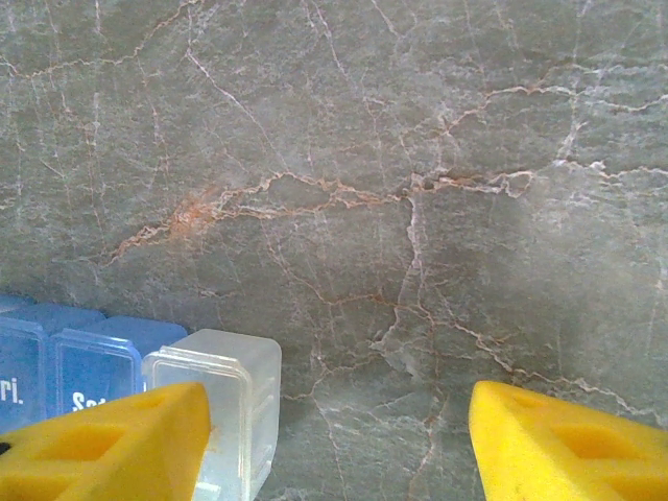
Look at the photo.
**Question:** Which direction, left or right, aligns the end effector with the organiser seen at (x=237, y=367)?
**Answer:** left

